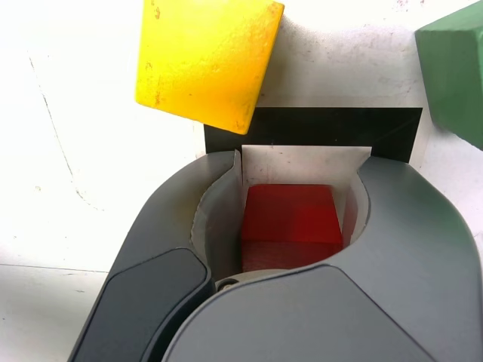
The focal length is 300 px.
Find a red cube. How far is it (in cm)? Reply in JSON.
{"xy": [292, 216], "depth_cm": 12.8}
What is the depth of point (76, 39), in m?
0.130
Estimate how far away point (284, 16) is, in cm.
11.7
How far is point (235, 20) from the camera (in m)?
0.084
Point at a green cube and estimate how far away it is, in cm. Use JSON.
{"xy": [456, 72], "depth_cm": 9.5}
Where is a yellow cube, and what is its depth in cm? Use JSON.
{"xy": [207, 57], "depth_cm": 9.0}
